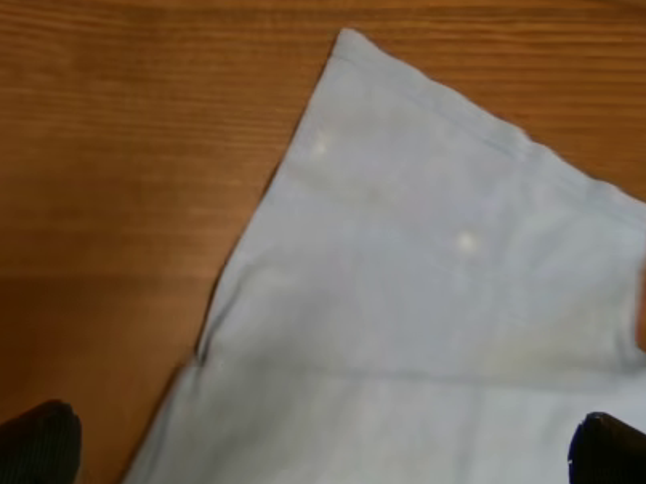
Who is nearer to the camera, the surface at (568, 441) or the surface at (52, 303)?
(A) the surface at (568, 441) (B) the surface at (52, 303)
Answer: B
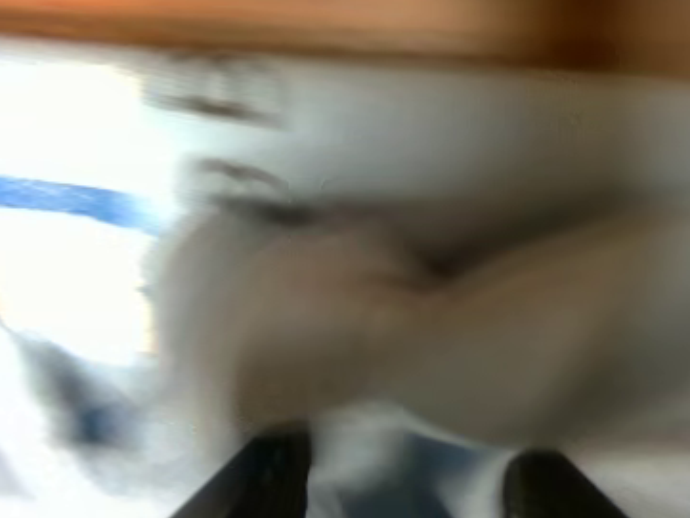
Who is nearer to the camera, the surface at (505, 312) or the surface at (43, 337)?
(A) the surface at (43, 337) (B) the surface at (505, 312)
Answer: B
